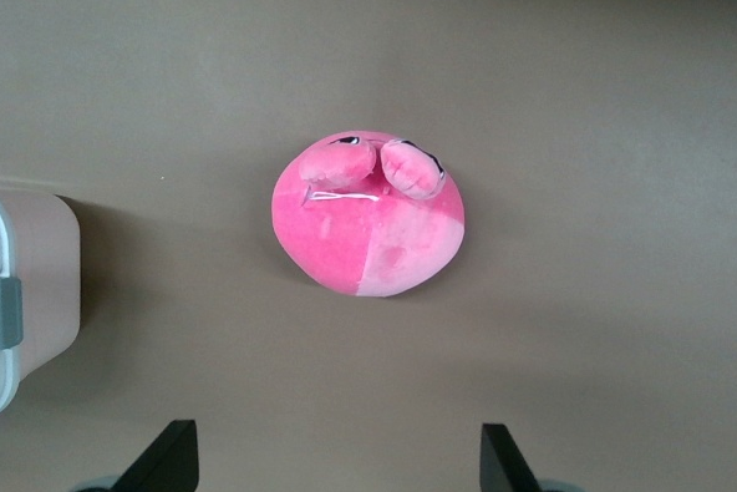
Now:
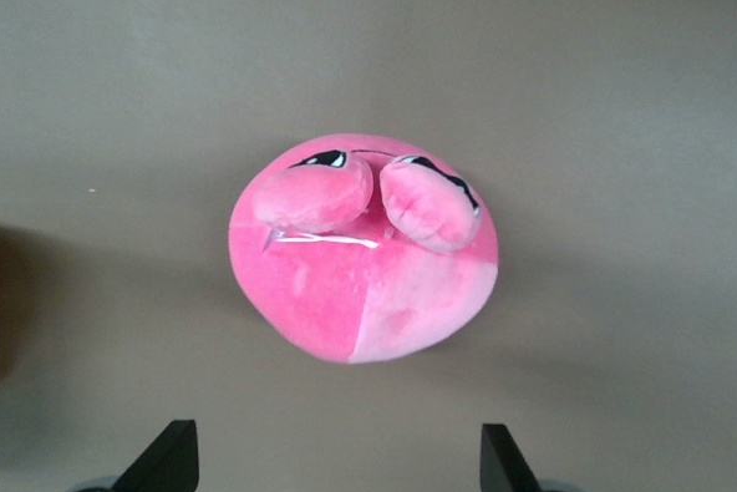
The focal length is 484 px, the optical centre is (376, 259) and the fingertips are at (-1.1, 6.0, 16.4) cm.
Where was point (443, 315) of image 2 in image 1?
[425, 256]
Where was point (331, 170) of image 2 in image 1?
[350, 145]
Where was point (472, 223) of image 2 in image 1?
[438, 179]
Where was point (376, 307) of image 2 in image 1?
[378, 241]
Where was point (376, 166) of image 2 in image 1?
[378, 148]
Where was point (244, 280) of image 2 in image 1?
[284, 234]
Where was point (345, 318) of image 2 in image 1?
[356, 251]
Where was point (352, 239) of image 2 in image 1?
[362, 195]
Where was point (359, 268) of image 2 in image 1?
[366, 215]
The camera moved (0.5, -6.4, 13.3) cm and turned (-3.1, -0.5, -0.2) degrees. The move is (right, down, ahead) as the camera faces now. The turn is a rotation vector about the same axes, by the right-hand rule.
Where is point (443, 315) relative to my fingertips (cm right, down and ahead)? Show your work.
Match in image 1: (425, 256)
Lens distortion: small
Corrected for the turn = (425, 256) rotated by (3.1, 0.5, 0.2) degrees = (429, 230)
Disparity in y = 230 - 315 = -85 px
Pixels from centre = 230 - 259 = -29 px
Depth = (focal length * move down - pixels from centre * move ahead) / disparity = (484 * (-6.4) - (-29) * 13.3) / (-85) = (-3097.6 - (-385.7)) / (-85) = -2711.9 / (-85) = 31.9 cm
Right of the camera = (x - centre x) * depth / focal length = (443 - 376) * 31.9 / 484 = 4.4 cm
Down from the camera = (y - centre y) * depth / focal length = (315 - 259) * 31.9 / 484 = 3.7 cm
Offset = (right, down, depth) - fingertips = (4.4, 3.7, 31.9) - (-1.1, 6.0, 16.4) = (5.5, -2.3, 15.5) cm
Between the fingers? no
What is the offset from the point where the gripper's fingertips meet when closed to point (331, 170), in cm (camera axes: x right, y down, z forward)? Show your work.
Match in image 1: (350, 145)
Lens distortion: small
Corrected for the turn = (350, 145) rotated by (3.1, 0.5, 0.2) degrees = (354, 117)
Disparity in y = 117 - 170 = -53 px
Pixels from centre = 117 - 259 = -142 px
Depth = (focal length * move down - pixels from centre * move ahead) / disparity = (484 * (-6.4) - (-142) * 13.3) / (-53) = (-3097.6 - (-1888.6)) / (-53) = -1209 / (-53) = 22.8 cm
Right of the camera = (x - centre x) * depth / focal length = (331 - 376) * 22.8 / 484 = -2.1 cm
Down from the camera = (y - centre y) * depth / focal length = (170 - 259) * 22.8 / 484 = -4.2 cm
Offset = (right, down, depth) - fingertips = (-2.1, -4.2, 22.8) - (-1.1, 6.0, 16.4) = (-1.0, -10.2, 6.4) cm
Between the fingers? no
